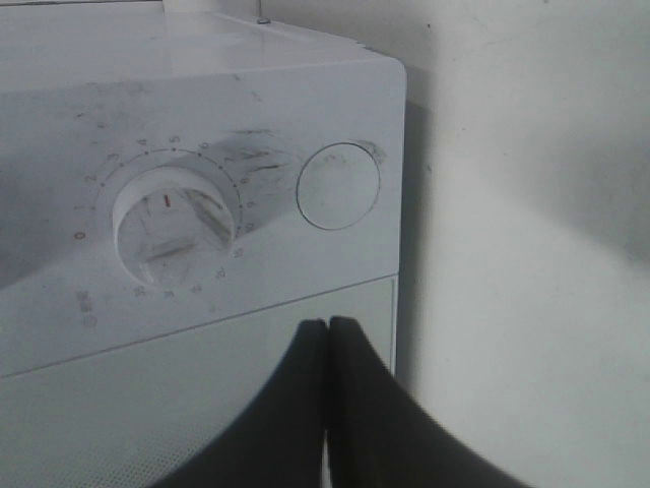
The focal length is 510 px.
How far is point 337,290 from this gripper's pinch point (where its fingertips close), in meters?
0.096

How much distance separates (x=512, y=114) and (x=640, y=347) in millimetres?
78

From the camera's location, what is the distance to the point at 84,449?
0.651 feet

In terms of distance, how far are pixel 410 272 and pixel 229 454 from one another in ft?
0.628

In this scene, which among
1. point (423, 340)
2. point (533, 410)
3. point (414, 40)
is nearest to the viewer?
point (533, 410)

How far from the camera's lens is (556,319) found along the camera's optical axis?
0.543 ft

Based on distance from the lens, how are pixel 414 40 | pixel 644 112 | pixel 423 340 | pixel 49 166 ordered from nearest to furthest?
1. pixel 644 112
2. pixel 49 166
3. pixel 414 40
4. pixel 423 340

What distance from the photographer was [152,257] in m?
0.159

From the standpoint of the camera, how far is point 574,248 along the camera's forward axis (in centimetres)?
15.3

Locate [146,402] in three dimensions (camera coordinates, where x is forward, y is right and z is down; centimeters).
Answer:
(20.1, -7.0, 7.0)

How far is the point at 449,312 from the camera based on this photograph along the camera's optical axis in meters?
0.224

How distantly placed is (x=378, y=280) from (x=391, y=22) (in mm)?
114

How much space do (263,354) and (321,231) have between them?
0.059m

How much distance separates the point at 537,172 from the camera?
6.35 inches

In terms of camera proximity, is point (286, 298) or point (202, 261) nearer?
point (202, 261)

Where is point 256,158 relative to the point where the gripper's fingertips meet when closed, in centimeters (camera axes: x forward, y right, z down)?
(5.7, -2.4, -5.4)

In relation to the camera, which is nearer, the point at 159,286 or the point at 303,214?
the point at 159,286

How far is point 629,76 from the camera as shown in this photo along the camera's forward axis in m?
0.127

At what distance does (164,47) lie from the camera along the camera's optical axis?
8.13 inches

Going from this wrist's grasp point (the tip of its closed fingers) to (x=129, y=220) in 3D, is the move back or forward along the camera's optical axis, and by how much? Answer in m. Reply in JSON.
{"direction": "forward", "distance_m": 0.032}

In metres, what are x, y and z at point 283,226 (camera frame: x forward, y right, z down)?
(0.192, -0.016, 0.001)

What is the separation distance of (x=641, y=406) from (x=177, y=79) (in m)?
0.165

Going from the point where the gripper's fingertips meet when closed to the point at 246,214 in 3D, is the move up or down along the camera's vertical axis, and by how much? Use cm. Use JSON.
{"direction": "up", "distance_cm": 3.5}

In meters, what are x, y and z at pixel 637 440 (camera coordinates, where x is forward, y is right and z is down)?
(0.145, 0.089, 0.061)

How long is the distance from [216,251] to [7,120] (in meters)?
0.070

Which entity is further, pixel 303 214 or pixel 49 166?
pixel 303 214

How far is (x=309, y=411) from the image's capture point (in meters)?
0.078
